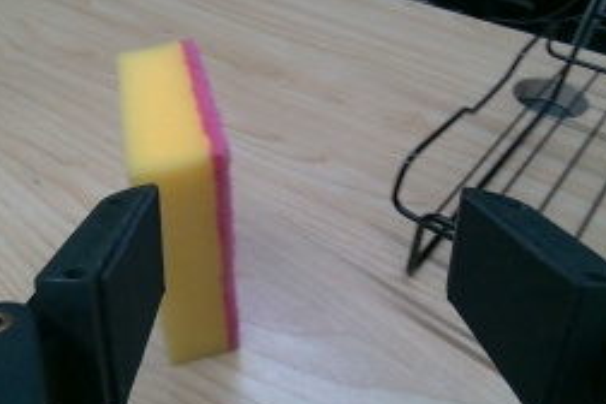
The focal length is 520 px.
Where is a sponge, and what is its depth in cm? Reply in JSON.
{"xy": [176, 147], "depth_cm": 14.9}
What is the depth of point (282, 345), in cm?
22.5
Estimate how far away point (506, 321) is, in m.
0.084
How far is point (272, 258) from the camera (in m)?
0.259
